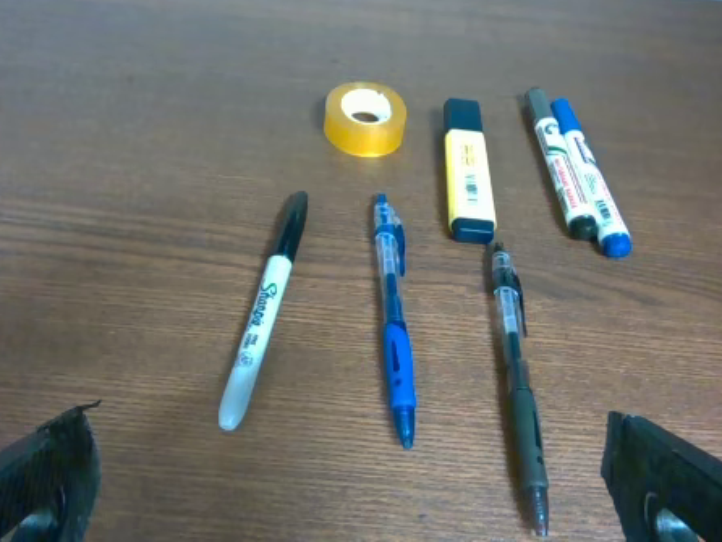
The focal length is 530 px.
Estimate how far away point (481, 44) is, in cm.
45.0
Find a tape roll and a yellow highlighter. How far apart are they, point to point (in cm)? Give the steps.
Tape roll: pixel (366, 112), depth ≈ 34.9 cm
Yellow highlighter: pixel (470, 196), depth ≈ 29.9 cm
Offset in the image plane ≈ 8.4 cm
Depth offset = 34.9 - 29.9 = 5.0 cm
Total distance = sqrt(offset in the image plane^2 + depth offset^2) = sqrt(8.4^2 + 5.0^2) = 9.8 cm
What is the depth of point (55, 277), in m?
0.255
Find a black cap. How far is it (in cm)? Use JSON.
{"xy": [293, 211], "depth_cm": 28.7}
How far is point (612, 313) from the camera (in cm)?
27.4
